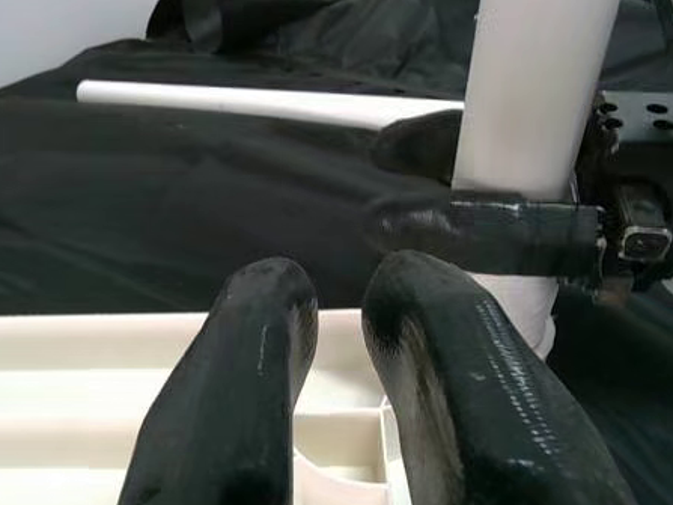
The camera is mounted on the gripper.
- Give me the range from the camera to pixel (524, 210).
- Roughly 19.1cm.
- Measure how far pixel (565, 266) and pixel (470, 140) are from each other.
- About 5.3cm apart.
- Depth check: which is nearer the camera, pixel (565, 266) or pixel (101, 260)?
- Closer: pixel (565, 266)
